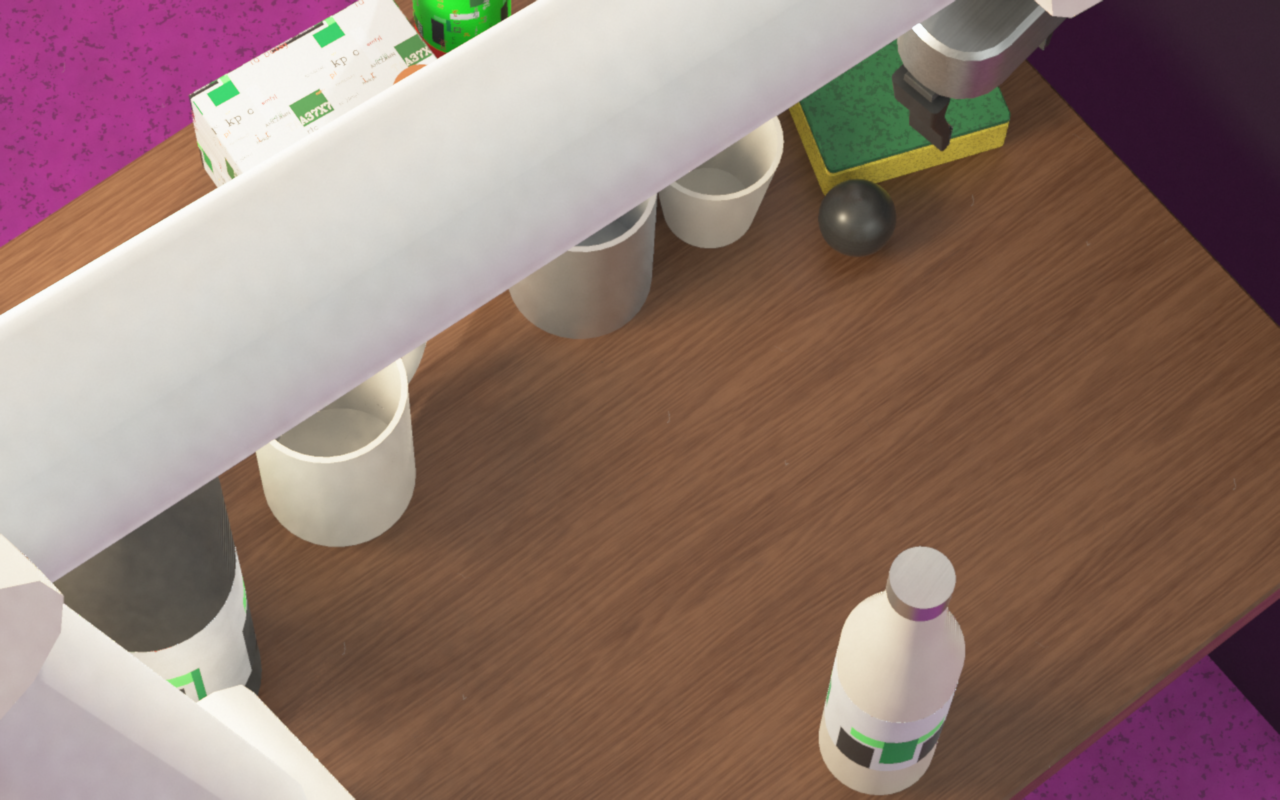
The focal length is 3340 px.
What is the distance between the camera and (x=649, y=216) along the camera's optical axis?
1.73 m

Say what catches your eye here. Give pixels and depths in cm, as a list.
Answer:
- bottle (894, 678): 157.1 cm

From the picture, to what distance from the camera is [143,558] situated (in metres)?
1.49

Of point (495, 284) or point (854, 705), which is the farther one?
point (854, 705)

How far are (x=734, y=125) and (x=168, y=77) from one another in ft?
4.96

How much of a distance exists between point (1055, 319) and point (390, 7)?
0.40 metres

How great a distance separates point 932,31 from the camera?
1426 mm

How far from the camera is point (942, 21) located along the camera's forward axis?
4.683 ft

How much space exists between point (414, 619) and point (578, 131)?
64.1cm

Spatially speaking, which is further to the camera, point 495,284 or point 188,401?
point 495,284

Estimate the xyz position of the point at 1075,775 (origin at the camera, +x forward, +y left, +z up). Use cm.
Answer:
(243.0, -31.7, -27.3)

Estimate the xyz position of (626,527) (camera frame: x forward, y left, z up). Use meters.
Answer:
(1.768, 0.007, -0.067)

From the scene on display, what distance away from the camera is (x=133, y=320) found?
1054 mm

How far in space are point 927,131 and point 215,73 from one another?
1.22m

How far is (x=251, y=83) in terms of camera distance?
178.1 centimetres

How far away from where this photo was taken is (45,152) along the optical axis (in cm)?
261.9

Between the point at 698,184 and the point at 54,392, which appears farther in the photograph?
the point at 698,184

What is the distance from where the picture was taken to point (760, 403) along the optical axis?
1799 millimetres
